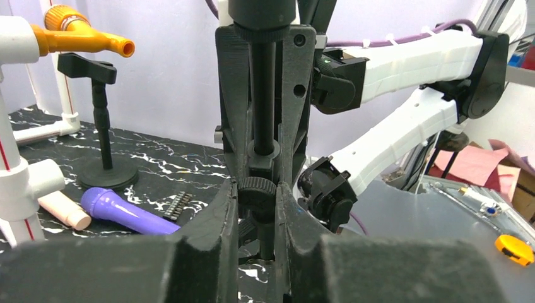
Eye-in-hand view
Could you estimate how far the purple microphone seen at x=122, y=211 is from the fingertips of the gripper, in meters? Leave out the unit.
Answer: 0.363
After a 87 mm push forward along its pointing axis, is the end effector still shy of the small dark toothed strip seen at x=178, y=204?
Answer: Yes.
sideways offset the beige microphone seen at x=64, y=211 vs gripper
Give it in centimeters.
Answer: 30.6 left
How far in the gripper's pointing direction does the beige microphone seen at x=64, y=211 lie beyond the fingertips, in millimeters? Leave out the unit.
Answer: 117
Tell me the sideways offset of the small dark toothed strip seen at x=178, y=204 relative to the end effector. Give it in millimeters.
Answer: 154 left
